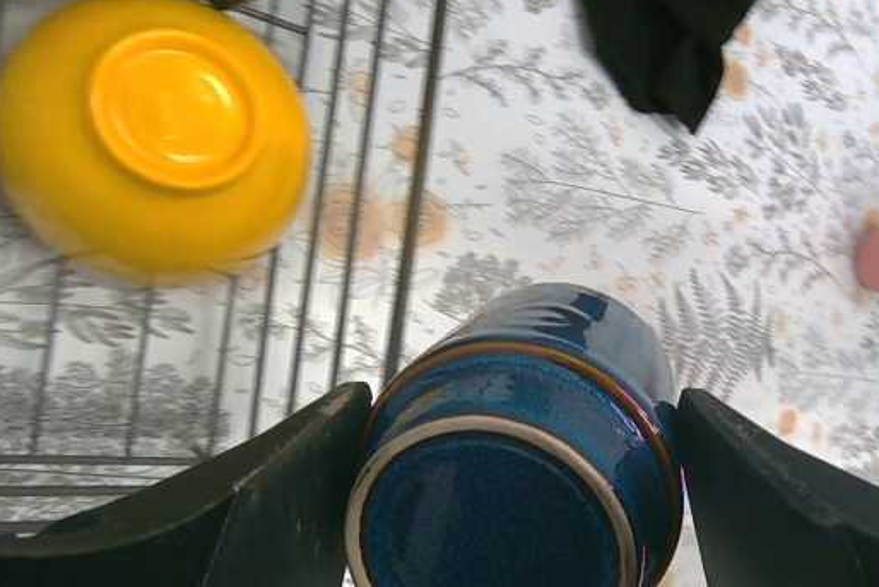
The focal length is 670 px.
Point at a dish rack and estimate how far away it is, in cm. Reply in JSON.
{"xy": [122, 382], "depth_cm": 27.7}
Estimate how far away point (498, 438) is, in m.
0.102
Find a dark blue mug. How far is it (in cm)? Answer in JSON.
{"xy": [513, 519], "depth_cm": 10.6}
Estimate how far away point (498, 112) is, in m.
0.379
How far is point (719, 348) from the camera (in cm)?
48.9
